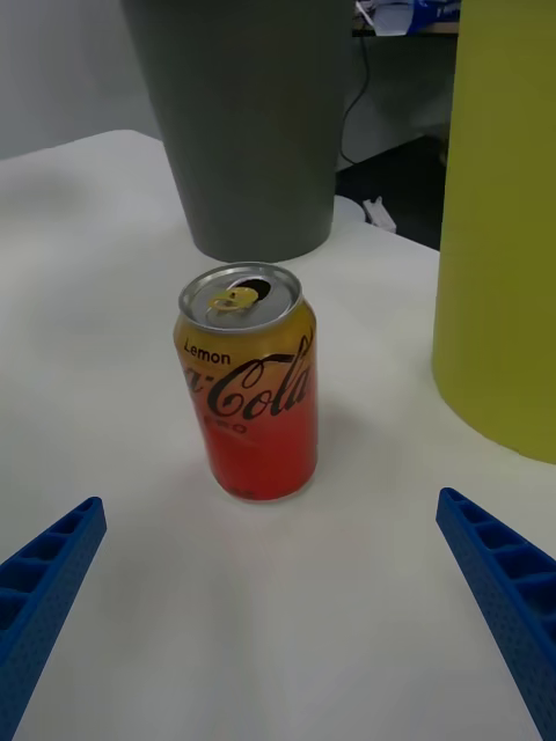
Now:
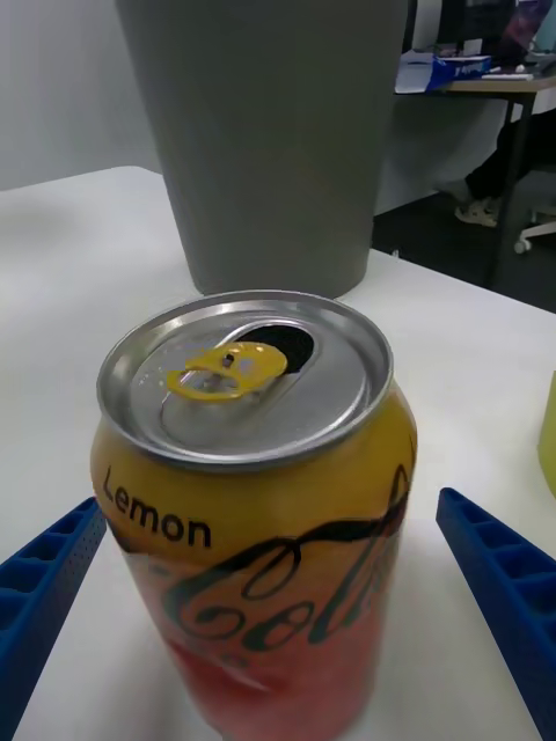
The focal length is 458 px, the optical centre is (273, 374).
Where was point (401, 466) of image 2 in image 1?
[304, 336]
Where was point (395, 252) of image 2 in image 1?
[378, 200]
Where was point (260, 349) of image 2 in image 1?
[246, 290]
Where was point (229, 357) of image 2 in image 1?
[233, 294]
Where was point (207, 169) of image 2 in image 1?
[204, 159]
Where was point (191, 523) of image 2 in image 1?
[222, 355]
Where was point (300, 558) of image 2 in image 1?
[263, 368]
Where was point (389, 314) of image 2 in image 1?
[346, 266]
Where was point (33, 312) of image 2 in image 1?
[68, 271]
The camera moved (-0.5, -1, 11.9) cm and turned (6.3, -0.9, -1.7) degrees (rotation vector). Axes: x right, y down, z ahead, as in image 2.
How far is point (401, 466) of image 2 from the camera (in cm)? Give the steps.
Same point in image 1: (304, 336)
Lens distortion: small
With the camera's turn undone = (304, 336) rotated by (-6.3, 0.9, 1.7) degrees = (312, 387)
Parallax in x = 312 - 401 = -89 px
Pixels from centre = 312 - 273 = 39 px
Depth = (focal length * move right - pixels from centre * move ahead) / parallax = (458 * (-0.5) - 39 * 11.9) / (-89) = (-229 - 464.1) / (-89) = -693.1 / (-89) = 7.8 cm
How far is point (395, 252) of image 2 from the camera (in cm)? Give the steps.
Same point in image 1: (378, 200)
Lens distortion: small
With the camera's turn undone = (378, 200) rotated by (-6.3, 0.9, 1.7) degrees = (386, 258)
Parallax in x = 386 - 395 = -9 px, too small to triangulate
Depth by eye: about 227.9 cm
